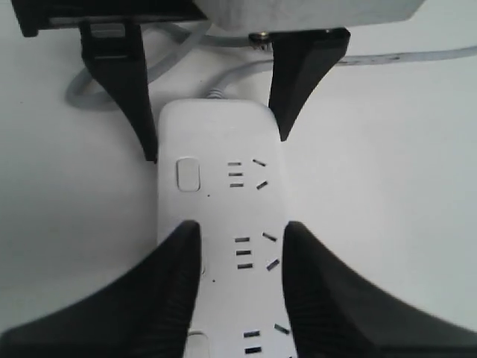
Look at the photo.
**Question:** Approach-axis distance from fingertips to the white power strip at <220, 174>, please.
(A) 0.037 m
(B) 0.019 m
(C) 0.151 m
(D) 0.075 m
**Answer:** D

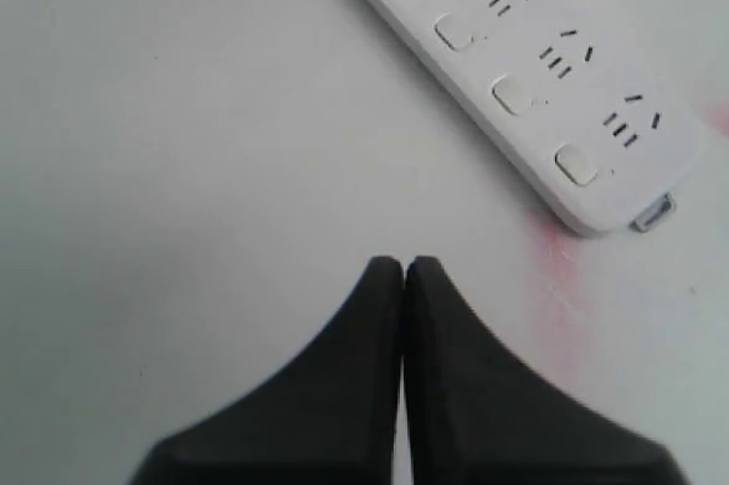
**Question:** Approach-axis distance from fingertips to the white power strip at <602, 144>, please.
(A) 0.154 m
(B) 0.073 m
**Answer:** A

